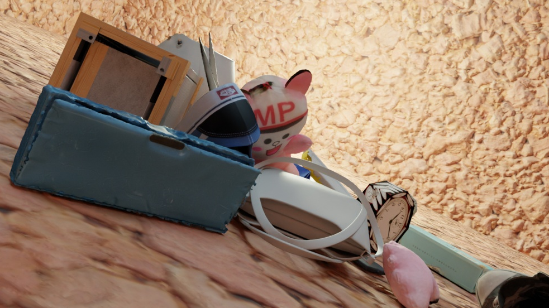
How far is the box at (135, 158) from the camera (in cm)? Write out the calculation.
Edges: (24, 133), (238, 209)
Real span: about 21.9 cm
Apparent span = sqrt((238 - 24)^2 + (209 - 133)^2) = 227 px
Focal length: about 510 px
Distance = focal length * real span / apparent span = 510 * 21.9 / 227 = 49.2 cm
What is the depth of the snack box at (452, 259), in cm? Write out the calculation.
Edges: (403, 234), (478, 278)
Real span: about 16.1 cm
Apparent span = sqrt((478 - 403)^2 + (278 - 234)^2) = 87 px
Distance = focal length * real span / apparent span = 510 * 16.1 / 87 = 94.4 cm
